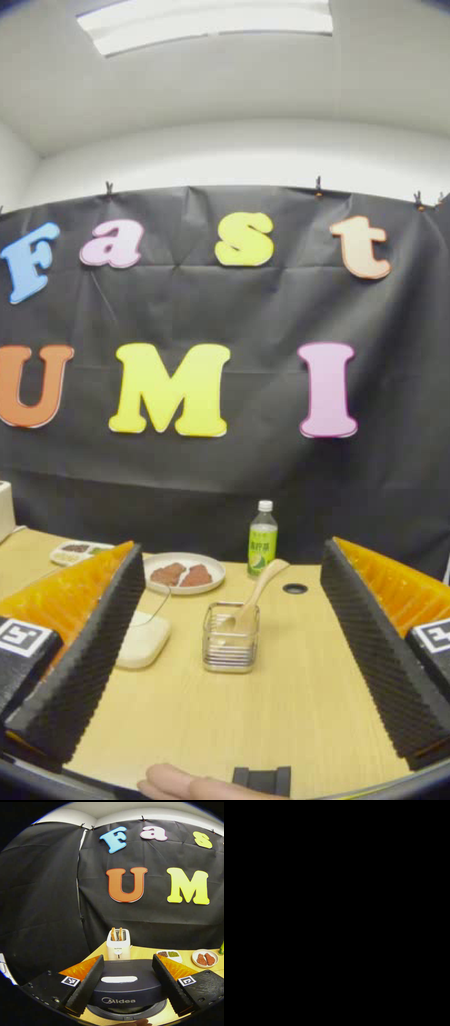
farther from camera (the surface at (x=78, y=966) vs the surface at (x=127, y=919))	The surface at (x=127, y=919)
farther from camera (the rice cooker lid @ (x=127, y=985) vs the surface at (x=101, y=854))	The surface at (x=101, y=854)
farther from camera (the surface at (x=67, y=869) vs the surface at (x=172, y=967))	The surface at (x=67, y=869)
